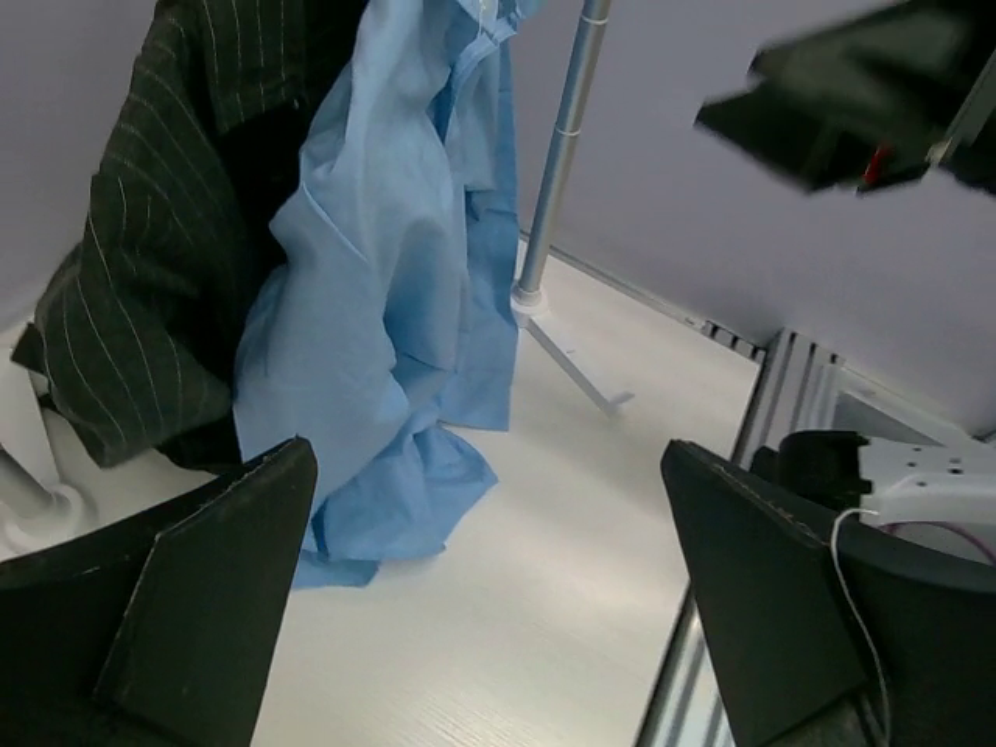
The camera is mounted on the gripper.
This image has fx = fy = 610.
Prompt: If the gripper's fingertips can go 30 cm, is the light blue shirt at (378, 338) too far away to reach in a straight line?
Response: No.

Prompt: To avoid a collision with the black pinstriped shirt at (140, 315), should the gripper sidestep left or right?
Response: right

